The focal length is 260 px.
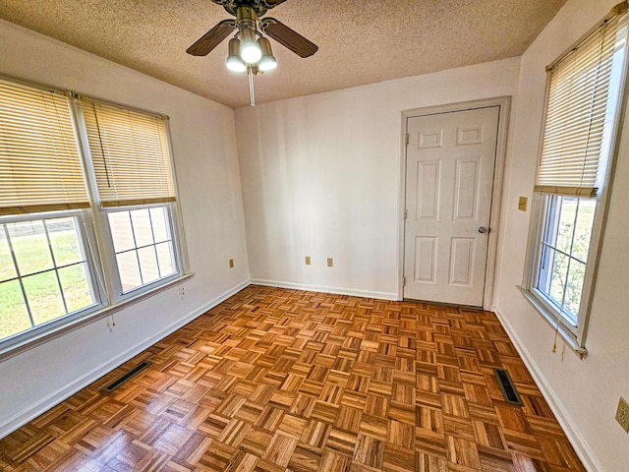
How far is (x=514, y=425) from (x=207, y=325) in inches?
100

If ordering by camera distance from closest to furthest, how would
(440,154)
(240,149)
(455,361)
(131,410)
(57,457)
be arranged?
1. (57,457)
2. (131,410)
3. (455,361)
4. (440,154)
5. (240,149)

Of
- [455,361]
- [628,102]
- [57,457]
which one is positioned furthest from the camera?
[455,361]

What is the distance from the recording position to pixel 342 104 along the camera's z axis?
2861 mm

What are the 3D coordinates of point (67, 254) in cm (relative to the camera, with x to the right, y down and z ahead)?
(-172, 13, 182)

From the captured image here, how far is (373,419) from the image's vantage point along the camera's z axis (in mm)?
1537

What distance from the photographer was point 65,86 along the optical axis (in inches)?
69.7

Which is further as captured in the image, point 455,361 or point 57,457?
point 455,361

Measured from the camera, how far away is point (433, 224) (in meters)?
2.75

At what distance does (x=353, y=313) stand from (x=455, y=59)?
8.34ft

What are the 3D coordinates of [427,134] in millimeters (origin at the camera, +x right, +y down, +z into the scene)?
(1131, -1022, 2621)

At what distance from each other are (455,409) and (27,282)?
2.75 metres

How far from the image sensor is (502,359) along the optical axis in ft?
6.57

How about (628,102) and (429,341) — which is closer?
(628,102)

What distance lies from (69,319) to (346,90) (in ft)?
10.3

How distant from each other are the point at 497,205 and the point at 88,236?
348 cm

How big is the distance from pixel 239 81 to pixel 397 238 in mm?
2263

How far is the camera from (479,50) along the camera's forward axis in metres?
2.09

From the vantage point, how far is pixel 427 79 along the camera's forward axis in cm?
253

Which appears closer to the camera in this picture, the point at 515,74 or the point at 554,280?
the point at 554,280

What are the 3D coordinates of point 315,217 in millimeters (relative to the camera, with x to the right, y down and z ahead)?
(18, -226, 3246)

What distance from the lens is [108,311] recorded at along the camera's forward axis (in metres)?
2.01

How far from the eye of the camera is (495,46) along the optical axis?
2039 mm
